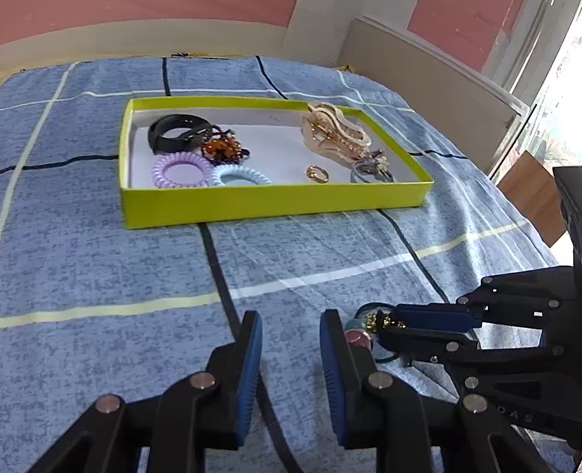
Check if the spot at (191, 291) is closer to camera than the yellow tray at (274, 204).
Yes.
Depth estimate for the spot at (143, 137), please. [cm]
Around 27.0cm.
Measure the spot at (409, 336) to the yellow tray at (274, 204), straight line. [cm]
Around 12.9cm.
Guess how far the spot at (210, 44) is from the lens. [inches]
Around 46.0in.
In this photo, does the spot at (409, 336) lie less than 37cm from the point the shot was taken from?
Yes.
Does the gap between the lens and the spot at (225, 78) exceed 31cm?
Yes.
